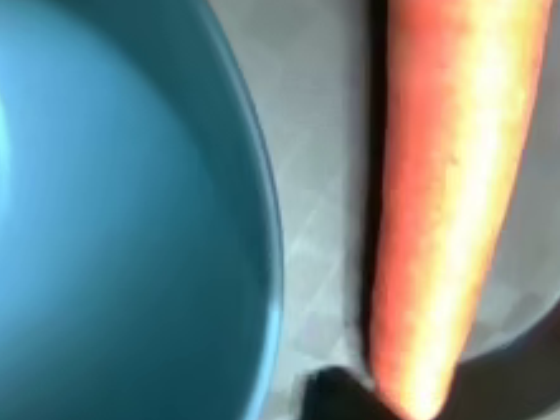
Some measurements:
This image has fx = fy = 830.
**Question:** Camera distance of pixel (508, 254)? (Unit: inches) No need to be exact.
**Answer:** Approximately 8 in.

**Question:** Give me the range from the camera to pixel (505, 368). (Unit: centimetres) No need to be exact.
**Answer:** 23 cm.

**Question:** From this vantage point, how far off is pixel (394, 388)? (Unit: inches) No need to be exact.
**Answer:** It's roughly 8 in from the lens.

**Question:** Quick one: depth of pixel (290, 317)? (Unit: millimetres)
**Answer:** Looks like 204 mm.

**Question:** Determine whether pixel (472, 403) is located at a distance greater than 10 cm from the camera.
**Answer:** yes

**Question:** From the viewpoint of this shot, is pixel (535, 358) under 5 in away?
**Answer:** no

